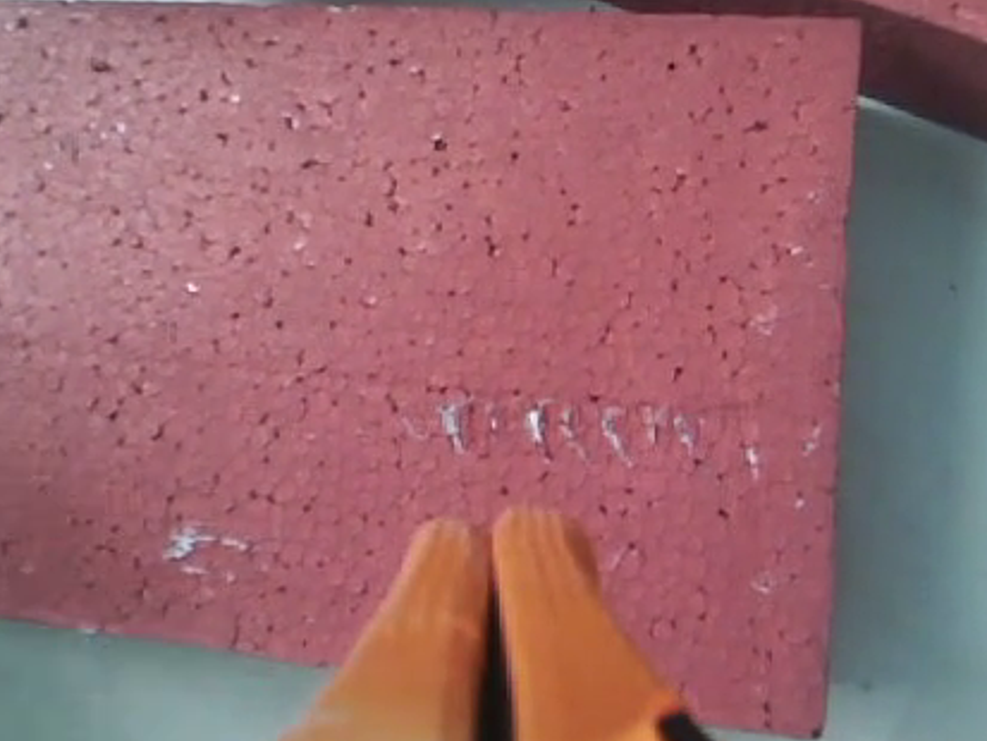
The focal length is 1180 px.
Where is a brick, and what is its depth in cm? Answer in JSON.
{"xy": [142, 307], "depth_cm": 21.4}
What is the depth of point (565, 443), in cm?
19.8
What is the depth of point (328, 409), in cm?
20.7
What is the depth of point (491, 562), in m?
0.105
